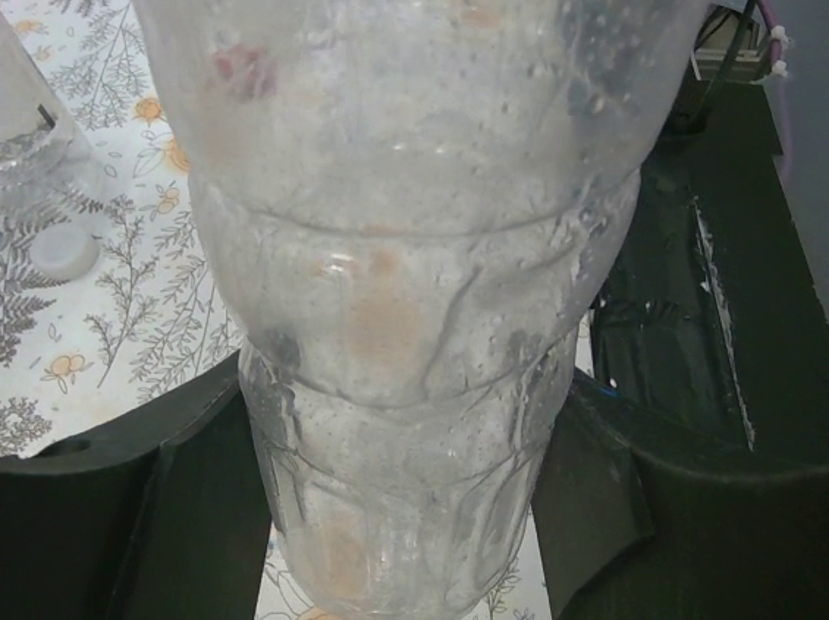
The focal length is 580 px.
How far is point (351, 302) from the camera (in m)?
0.068
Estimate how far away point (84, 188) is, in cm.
34.4
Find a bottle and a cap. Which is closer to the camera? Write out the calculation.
Bottle: pixel (417, 106), depth ≈ 5.5 cm
Cap: pixel (62, 252), depth ≈ 31.2 cm
Compare the depths: 5.5 < 31.2
Closer to the camera: bottle
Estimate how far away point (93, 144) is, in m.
0.369
